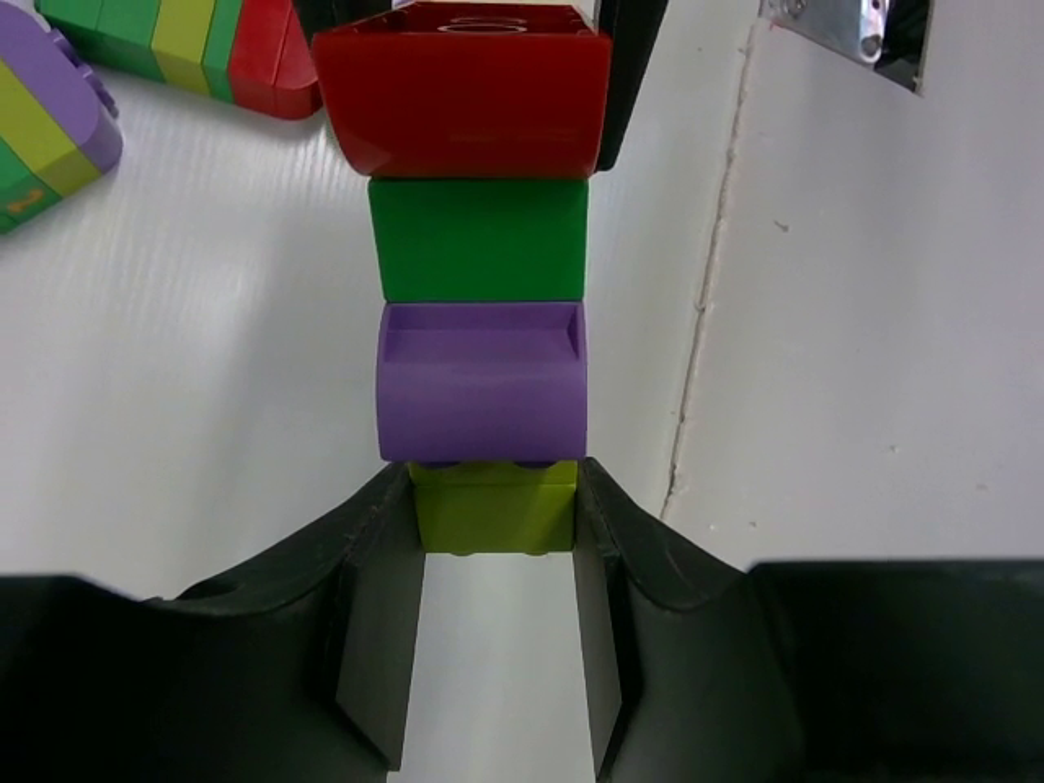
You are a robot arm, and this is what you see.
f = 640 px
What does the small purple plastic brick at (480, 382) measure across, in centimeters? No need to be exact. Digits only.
3
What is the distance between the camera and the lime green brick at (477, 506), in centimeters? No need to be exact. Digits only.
13
